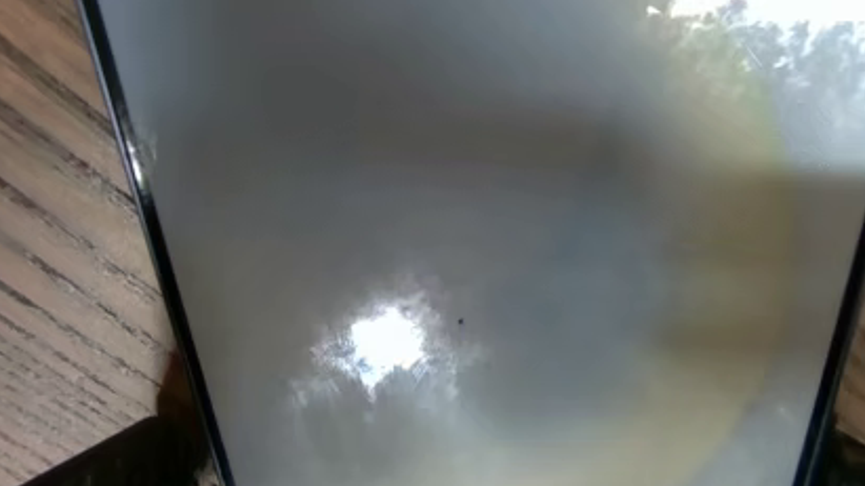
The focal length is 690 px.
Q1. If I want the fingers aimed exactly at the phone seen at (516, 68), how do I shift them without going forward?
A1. 0.3 centimeters right, then 5.6 centimeters up.

